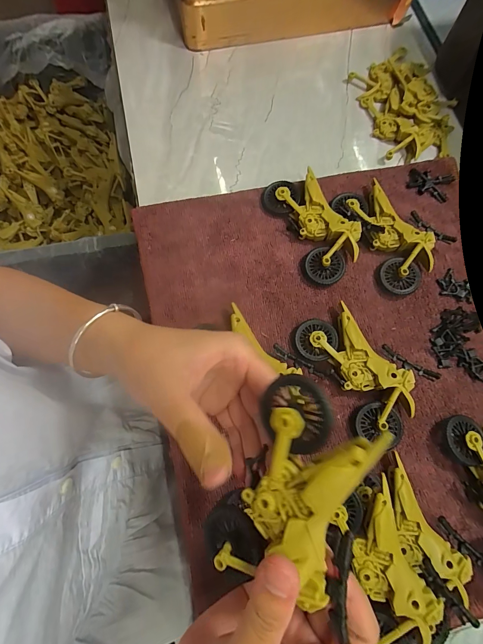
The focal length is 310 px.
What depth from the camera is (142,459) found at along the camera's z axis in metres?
0.33

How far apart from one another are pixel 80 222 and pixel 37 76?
283 millimetres

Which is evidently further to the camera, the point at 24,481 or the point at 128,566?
the point at 128,566

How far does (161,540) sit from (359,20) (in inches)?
25.21

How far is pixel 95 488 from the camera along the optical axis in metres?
0.28

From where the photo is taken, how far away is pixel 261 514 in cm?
15.2

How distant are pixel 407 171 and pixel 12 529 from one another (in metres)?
0.44

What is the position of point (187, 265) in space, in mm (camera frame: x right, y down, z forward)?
(-50, -53, 295)

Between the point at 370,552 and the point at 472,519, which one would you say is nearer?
the point at 370,552

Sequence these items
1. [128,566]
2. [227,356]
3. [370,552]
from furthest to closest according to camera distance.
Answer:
[128,566] > [370,552] > [227,356]

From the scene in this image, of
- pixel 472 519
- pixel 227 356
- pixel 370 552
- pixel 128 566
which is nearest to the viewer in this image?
pixel 227 356

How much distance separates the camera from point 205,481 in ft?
0.43

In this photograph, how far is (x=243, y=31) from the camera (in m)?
0.37

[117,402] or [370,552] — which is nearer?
[370,552]

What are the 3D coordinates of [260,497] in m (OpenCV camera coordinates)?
(0.009, 0.084, 0.150)

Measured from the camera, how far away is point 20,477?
187 millimetres

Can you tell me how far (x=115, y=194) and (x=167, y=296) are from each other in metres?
0.38

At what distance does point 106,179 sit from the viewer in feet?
1.78

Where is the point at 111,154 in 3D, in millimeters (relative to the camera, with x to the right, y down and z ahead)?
(-232, -299, 558)

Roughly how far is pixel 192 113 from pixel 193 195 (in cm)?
10.7

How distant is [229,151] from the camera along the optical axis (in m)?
0.34

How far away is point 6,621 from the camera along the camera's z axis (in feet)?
0.53

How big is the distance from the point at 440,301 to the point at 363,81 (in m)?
0.28
